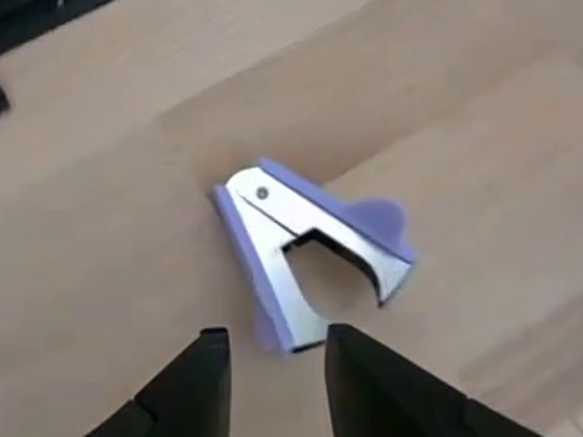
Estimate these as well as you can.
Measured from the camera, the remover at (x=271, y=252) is 15.3 centimeters away.
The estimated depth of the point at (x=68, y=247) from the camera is 16.1 centimeters.
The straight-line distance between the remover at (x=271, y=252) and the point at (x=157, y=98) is 6.6 centimeters.
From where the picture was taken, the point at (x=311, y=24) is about 19.9 centimeters away.
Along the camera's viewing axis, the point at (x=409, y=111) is 19.3 centimeters out.
